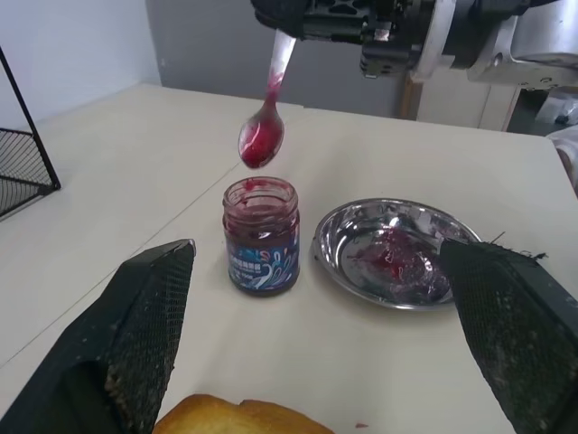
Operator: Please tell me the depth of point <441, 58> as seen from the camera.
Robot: 0.208 m
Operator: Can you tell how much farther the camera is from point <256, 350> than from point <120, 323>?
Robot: 0.180 m
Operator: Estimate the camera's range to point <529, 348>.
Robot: 0.065 m
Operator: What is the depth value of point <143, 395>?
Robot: 0.066 m
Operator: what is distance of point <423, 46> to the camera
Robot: 0.203 m
